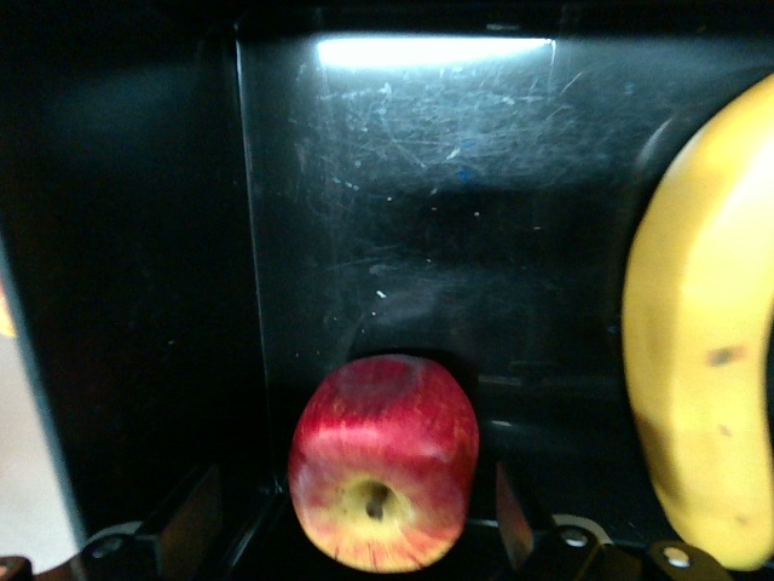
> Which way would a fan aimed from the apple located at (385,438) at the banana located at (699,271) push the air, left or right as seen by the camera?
right
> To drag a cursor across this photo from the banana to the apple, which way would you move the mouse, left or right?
left
